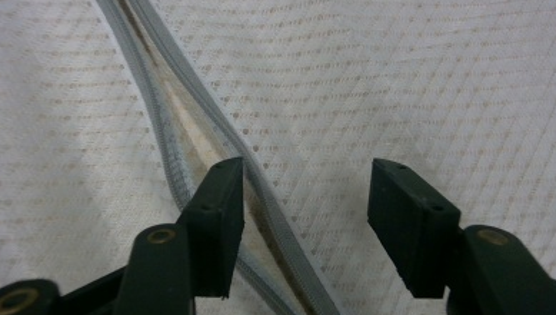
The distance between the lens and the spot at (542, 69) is 14.4 cm.
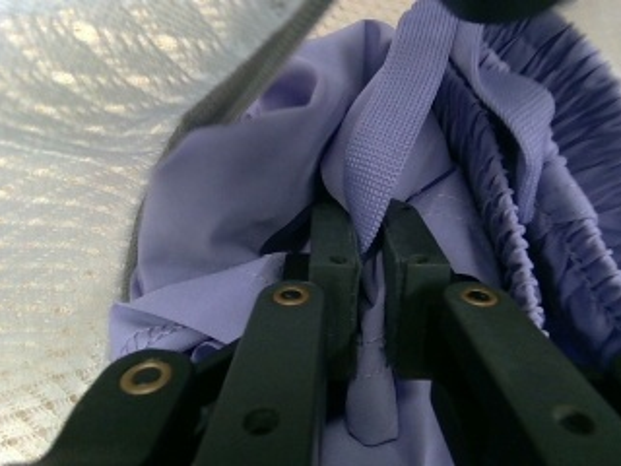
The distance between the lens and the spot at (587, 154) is 11.5 cm.
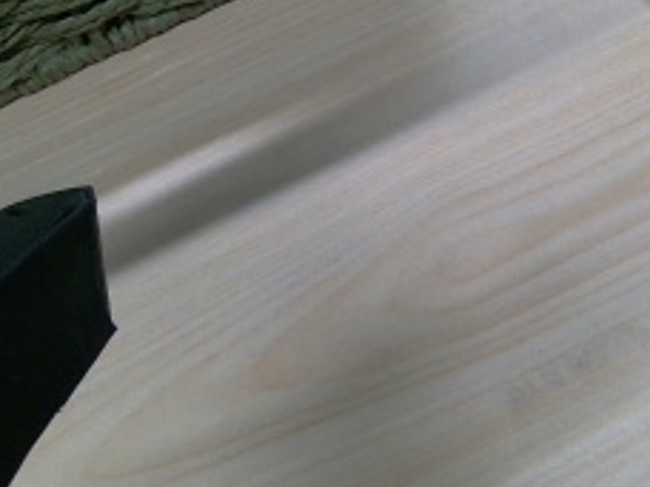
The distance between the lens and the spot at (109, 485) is 15.0 cm.
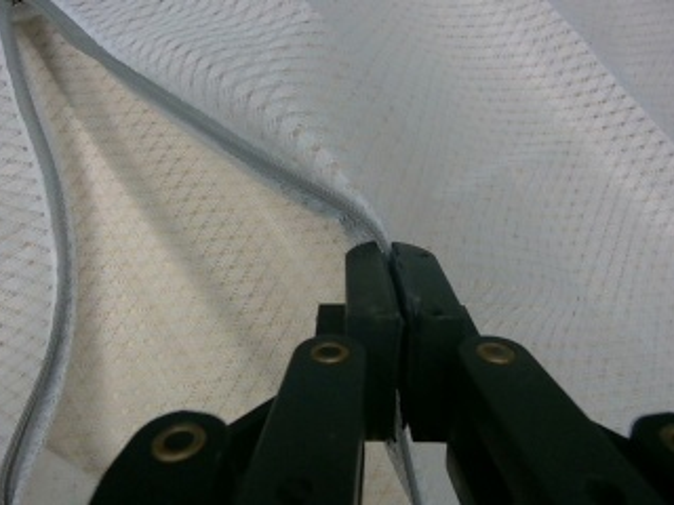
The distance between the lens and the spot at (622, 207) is 20.4 cm.
